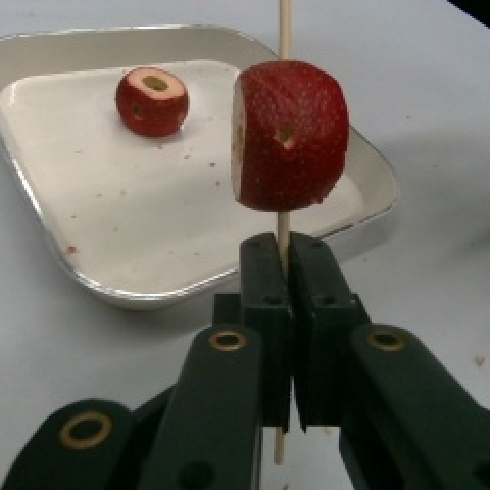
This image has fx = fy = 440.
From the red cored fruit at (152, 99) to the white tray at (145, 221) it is 0.054 metres.
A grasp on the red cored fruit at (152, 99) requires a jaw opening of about 0.030 metres.
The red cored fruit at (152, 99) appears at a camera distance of 0.183 metres.
